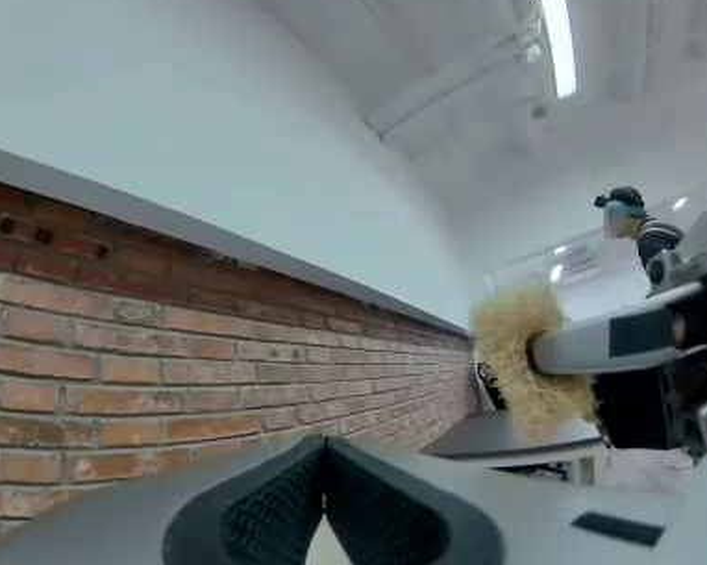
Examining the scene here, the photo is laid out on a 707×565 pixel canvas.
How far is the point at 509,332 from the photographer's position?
0.458ft

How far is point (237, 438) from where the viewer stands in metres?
0.547

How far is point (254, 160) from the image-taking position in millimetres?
731

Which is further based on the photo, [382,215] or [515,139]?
[515,139]

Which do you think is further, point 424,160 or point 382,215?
point 424,160

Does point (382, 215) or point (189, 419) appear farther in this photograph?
point (382, 215)

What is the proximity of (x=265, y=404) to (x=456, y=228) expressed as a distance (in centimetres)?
333.4

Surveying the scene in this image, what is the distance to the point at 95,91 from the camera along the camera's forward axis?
1.213ft

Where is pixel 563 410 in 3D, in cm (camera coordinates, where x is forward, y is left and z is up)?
(12.2, -11.2, -6.4)

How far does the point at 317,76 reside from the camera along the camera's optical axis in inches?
58.84

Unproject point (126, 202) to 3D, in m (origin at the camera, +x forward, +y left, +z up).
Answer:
(0.413, 0.413, 0.156)

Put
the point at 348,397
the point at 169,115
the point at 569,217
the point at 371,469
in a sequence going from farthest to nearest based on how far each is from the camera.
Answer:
the point at 569,217, the point at 348,397, the point at 169,115, the point at 371,469

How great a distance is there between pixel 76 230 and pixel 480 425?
6.670ft

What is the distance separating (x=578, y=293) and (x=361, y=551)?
4.809 m

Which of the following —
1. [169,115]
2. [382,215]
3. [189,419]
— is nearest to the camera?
[189,419]

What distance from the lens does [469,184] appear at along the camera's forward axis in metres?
3.391

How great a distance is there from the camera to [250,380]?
0.637m

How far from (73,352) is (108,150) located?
0.374 m

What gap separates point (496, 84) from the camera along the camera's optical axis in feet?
6.420

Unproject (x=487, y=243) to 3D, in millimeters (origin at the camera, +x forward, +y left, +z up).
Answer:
(3220, -1600, 471)

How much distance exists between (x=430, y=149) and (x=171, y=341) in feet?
9.325

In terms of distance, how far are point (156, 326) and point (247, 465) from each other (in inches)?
22.05

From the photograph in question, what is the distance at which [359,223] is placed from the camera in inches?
45.66
